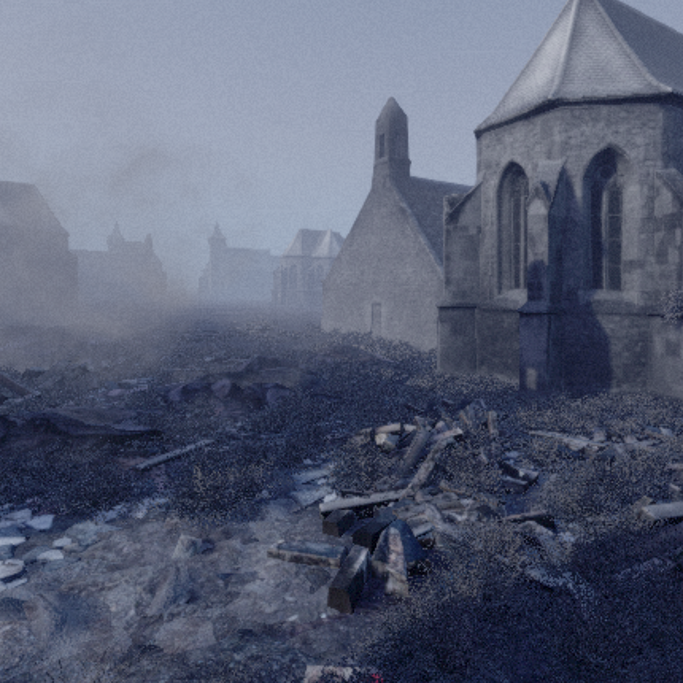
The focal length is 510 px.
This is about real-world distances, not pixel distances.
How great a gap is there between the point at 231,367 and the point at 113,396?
3.29m

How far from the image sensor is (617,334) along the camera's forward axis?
38.7ft

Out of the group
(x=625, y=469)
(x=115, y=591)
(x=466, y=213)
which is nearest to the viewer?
(x=115, y=591)

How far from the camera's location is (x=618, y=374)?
1192cm

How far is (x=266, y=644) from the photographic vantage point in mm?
4298

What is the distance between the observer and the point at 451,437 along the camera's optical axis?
773 cm

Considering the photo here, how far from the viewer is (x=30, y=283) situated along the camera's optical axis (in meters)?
51.4

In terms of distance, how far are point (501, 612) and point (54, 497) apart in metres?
5.15

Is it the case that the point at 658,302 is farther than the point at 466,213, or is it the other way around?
the point at 466,213

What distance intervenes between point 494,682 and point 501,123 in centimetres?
1319

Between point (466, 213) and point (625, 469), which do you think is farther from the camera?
point (466, 213)

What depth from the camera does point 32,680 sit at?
4133 mm

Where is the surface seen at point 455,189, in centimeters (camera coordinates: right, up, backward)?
(666, 888, -2808)

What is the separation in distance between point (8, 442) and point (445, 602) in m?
6.74

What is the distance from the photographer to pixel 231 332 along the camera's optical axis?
2969 centimetres

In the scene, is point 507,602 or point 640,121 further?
point 640,121

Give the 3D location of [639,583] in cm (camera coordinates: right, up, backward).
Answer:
(242, -193, -406)

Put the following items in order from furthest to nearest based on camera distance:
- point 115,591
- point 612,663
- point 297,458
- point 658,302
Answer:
point 658,302 → point 297,458 → point 115,591 → point 612,663

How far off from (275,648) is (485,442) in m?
5.29

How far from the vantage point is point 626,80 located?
11.5 m

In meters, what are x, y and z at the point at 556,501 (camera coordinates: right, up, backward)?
(2.62, -1.90, -6.10)

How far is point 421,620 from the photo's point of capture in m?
3.96

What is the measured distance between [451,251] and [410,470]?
877 centimetres
